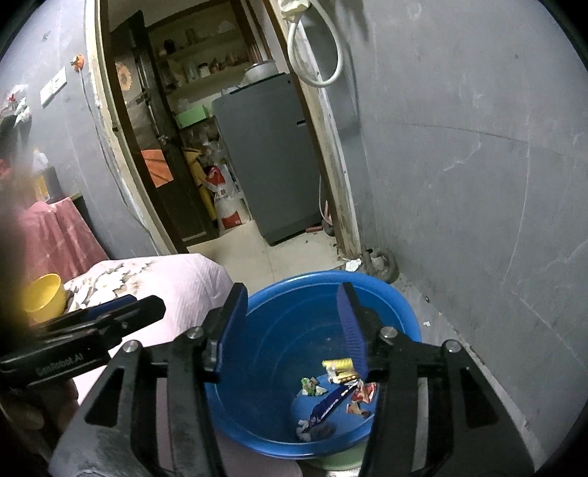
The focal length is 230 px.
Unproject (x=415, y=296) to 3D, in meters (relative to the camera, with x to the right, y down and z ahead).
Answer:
(0.455, 0.229, 0.707)

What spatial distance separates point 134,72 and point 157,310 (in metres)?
1.781

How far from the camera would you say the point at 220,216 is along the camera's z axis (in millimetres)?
1665

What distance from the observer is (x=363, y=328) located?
0.265 feet

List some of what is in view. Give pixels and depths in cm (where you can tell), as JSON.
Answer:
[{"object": "crumpled white scrap", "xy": [354, 264], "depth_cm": 92.8}, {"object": "yellow cup", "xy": [42, 297]}]

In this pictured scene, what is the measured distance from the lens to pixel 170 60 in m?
1.323

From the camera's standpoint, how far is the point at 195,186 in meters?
1.497

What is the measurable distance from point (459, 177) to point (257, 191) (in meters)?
0.927

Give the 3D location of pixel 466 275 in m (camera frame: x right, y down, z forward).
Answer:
(0.450, 0.108, 0.436)

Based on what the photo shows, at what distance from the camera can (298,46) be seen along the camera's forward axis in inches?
22.16

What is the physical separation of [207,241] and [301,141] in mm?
1027

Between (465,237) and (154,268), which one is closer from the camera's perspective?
(154,268)

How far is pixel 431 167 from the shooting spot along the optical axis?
45.6 centimetres

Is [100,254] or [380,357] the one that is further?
[100,254]

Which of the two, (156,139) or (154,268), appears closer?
(154,268)

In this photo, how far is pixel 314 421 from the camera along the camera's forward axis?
0.330 m

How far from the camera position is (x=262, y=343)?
1.138 feet

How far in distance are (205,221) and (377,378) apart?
1673 mm
